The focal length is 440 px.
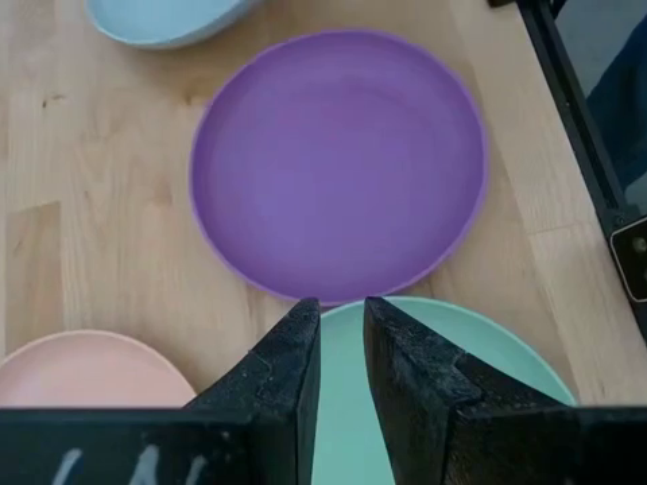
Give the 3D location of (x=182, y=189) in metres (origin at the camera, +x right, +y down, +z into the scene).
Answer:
(-0.105, -0.040, 0.322)

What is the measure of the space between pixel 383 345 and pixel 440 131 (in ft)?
0.793

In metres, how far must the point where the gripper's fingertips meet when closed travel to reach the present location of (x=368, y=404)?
0.173

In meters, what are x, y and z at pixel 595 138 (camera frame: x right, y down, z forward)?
(0.178, -0.069, 0.295)

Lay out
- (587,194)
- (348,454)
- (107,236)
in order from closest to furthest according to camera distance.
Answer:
(348,454), (587,194), (107,236)

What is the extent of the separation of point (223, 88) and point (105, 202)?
125mm

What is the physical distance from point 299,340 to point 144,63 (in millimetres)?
354

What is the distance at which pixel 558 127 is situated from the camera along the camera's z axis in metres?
0.301

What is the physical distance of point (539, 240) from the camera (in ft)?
0.925

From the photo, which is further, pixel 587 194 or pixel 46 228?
pixel 46 228

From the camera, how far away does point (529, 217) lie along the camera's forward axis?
28.7 centimetres

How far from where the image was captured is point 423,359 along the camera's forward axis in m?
0.073

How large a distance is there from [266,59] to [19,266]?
0.244 metres

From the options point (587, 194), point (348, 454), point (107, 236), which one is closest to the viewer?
point (348, 454)

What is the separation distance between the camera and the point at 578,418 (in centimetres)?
3.6

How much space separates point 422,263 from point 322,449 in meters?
0.127

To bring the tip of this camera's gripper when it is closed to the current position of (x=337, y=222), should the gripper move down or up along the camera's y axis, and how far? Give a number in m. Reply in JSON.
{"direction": "up", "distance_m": 0.033}

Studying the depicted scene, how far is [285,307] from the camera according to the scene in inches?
11.37

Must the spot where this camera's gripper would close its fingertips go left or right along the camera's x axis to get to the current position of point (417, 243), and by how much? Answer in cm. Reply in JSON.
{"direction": "right", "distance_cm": 5.4}

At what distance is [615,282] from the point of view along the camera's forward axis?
0.270 m

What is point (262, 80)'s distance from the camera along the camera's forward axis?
320 millimetres

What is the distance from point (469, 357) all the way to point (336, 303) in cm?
19.1

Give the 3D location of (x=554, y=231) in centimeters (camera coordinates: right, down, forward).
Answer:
(14.6, -0.7, 28.3)

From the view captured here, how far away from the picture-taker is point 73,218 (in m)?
0.326

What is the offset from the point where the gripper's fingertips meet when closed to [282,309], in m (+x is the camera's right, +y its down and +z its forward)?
(-0.032, 0.024, 0.179)

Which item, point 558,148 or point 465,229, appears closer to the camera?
point 465,229

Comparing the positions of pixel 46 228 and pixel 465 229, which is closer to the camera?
pixel 465 229
